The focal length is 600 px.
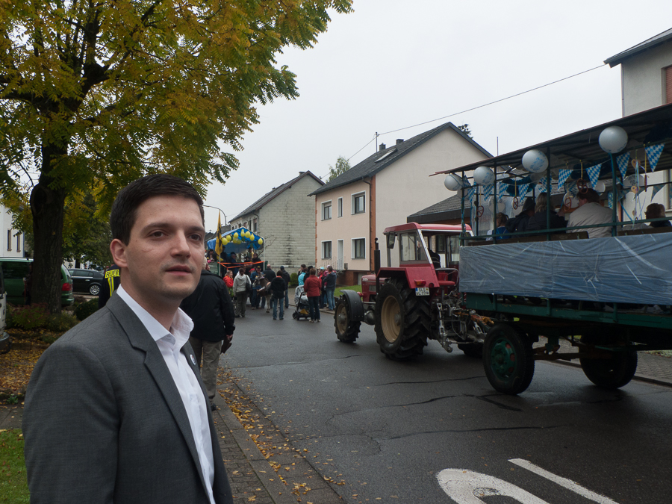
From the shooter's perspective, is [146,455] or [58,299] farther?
[58,299]

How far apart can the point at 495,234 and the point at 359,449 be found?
3917 mm

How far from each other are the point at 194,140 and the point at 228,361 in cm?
469

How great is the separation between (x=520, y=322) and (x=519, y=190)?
205cm

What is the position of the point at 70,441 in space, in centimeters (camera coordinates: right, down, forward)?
(-57, 41, 125)

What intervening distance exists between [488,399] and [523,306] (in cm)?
133

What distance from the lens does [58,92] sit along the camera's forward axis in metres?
7.92

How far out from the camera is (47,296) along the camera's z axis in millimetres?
11684

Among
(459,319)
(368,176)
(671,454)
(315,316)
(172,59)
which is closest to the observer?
(671,454)

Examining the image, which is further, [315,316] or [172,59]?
[315,316]

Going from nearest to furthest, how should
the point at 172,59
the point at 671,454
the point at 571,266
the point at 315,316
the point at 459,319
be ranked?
the point at 671,454
the point at 571,266
the point at 172,59
the point at 459,319
the point at 315,316

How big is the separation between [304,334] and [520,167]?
330 inches

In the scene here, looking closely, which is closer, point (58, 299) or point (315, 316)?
point (58, 299)

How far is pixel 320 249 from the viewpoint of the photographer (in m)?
40.4

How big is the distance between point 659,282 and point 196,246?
531 centimetres

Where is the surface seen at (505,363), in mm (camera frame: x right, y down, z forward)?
(2225, 1465, 8047)

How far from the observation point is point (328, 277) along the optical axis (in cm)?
2302

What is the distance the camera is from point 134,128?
790cm

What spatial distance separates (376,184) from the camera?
33534 mm

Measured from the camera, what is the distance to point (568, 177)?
7910 mm

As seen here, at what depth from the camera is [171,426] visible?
141 cm

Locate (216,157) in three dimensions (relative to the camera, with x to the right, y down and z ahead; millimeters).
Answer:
(-2011, -1590, 9895)

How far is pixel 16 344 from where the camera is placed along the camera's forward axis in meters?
10.2
